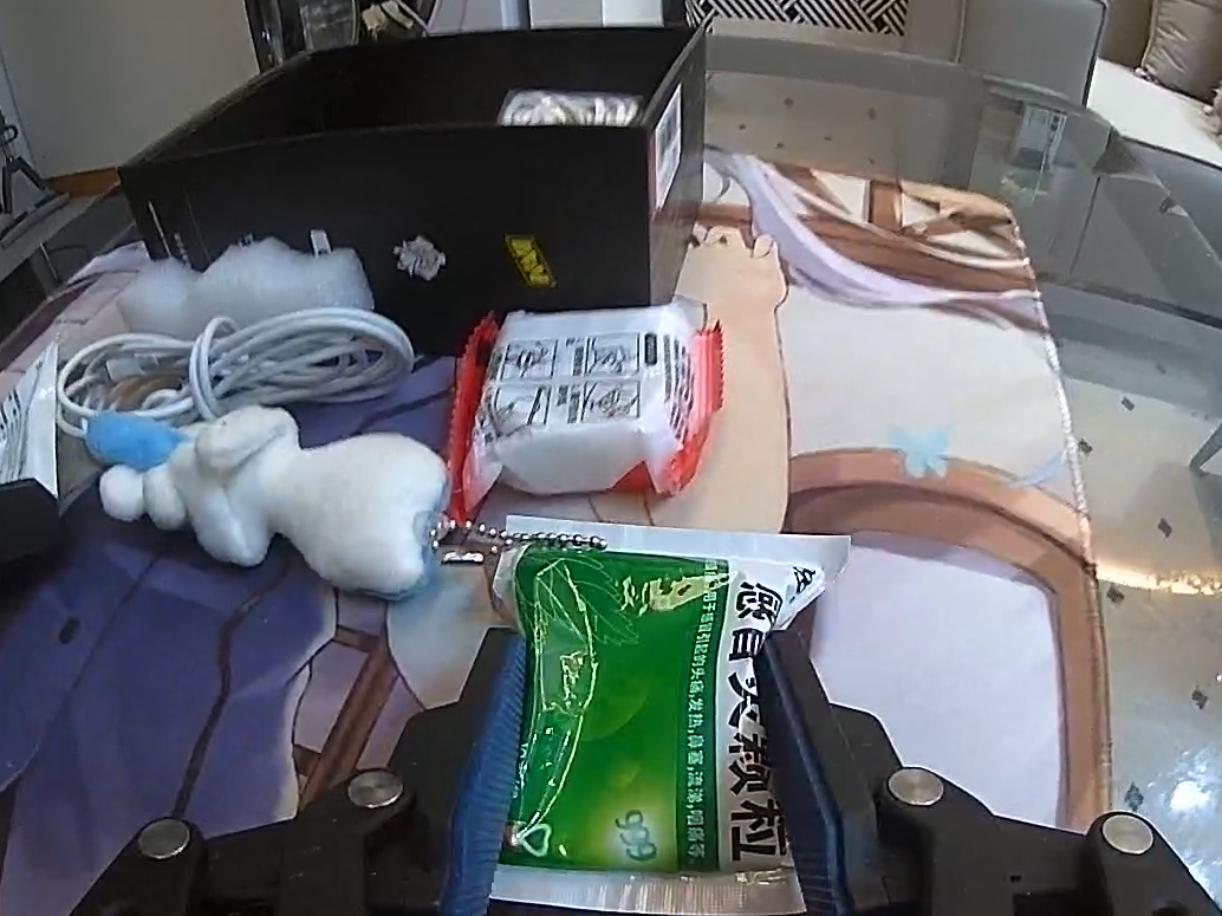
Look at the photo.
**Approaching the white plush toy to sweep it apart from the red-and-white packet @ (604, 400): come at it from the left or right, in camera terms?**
Right.

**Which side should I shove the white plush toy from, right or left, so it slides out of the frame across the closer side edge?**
Right.

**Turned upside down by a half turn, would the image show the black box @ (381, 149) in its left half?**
No.

